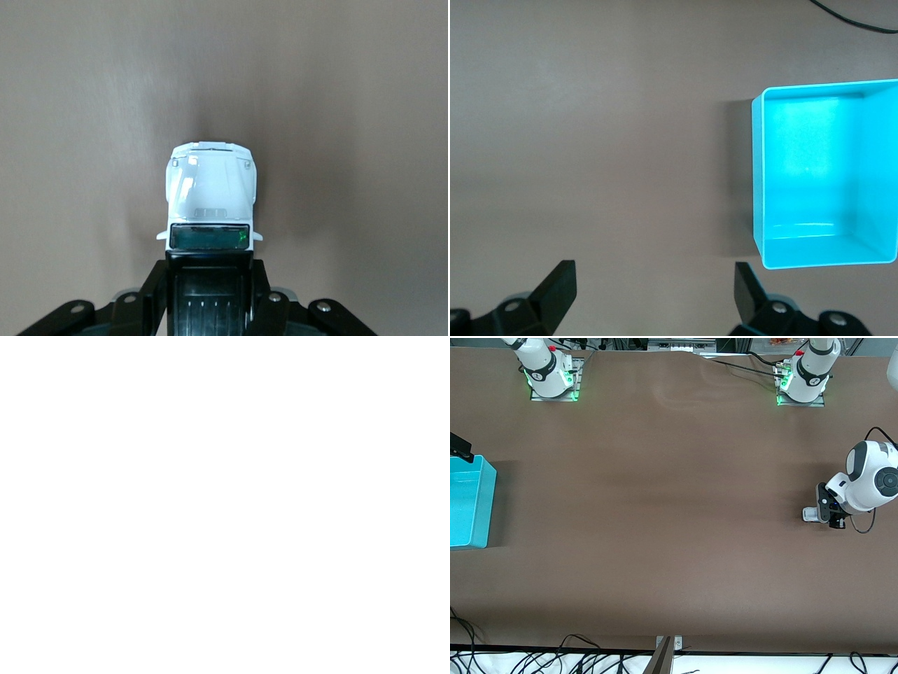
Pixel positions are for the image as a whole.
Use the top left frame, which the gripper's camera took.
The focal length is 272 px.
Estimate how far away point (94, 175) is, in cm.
17.0
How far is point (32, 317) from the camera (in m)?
0.18
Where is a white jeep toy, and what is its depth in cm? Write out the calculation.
Position in the image: (209, 200)
Endpoints: (208, 142), (210, 249)
Span in pixels = √((210 − 208)² + (249 − 142)²) = 107 px
Real span ≈ 5.7 cm
Depth = focal length × real span / span in pixels = 272 × 5.7 / 107 = 14.5 cm
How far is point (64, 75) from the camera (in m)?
0.16
